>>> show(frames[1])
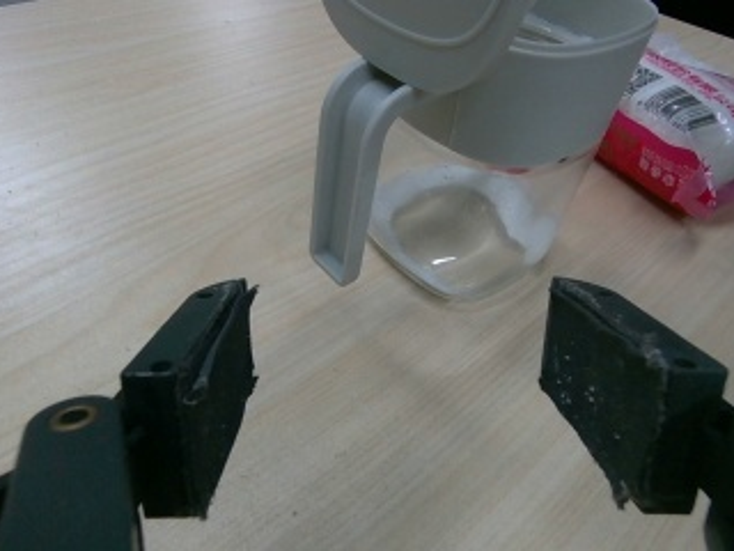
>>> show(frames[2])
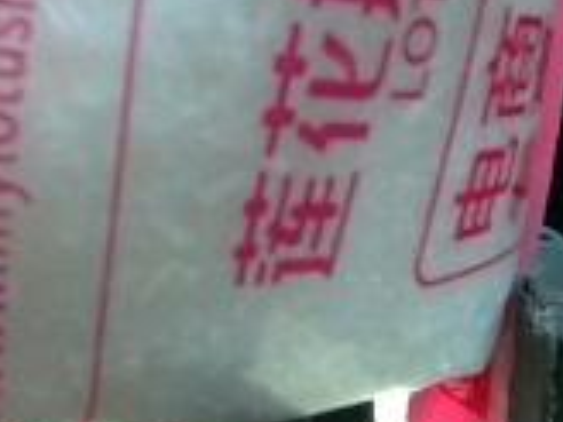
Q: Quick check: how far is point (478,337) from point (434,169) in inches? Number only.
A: 0.8
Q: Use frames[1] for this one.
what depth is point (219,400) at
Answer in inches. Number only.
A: 3.2
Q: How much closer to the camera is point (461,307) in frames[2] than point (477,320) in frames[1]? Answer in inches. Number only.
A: 5.0
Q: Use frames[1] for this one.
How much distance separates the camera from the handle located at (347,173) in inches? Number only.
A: 5.9
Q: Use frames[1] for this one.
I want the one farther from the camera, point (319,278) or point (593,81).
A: point (319,278)
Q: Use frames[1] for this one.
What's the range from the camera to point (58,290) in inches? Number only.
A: 7.6
